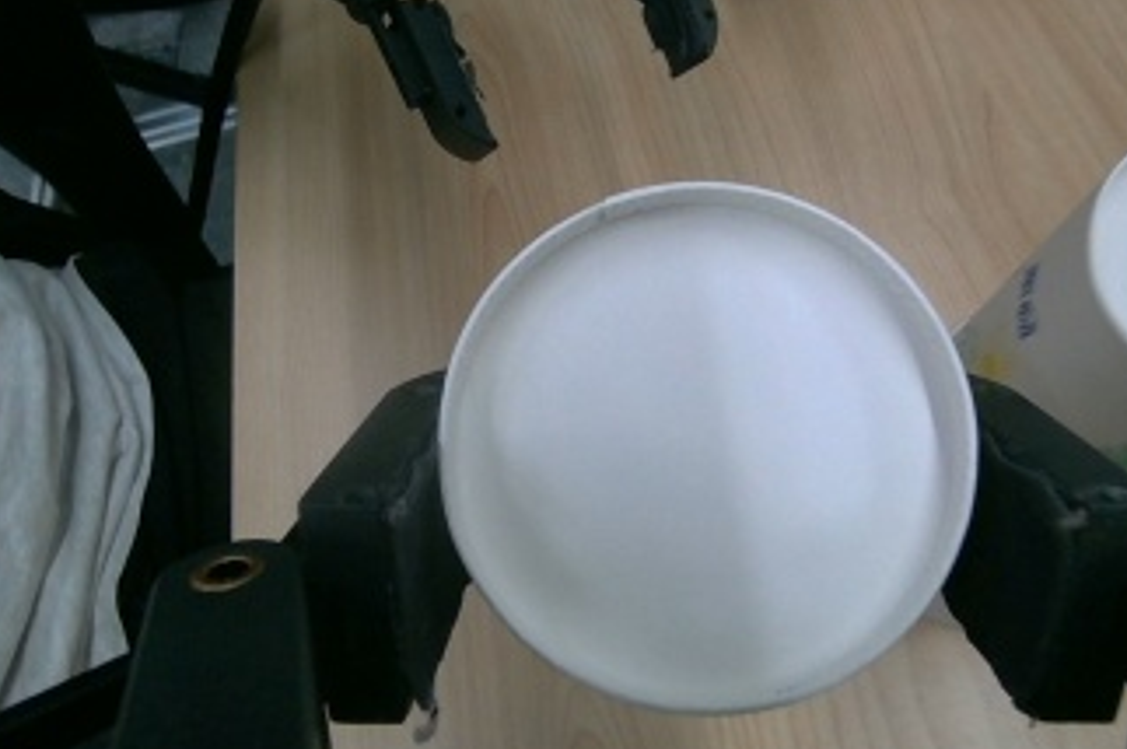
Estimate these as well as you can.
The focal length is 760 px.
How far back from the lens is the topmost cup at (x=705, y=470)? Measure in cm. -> 8.0 cm
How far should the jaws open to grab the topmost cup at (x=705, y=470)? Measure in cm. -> 5.4 cm
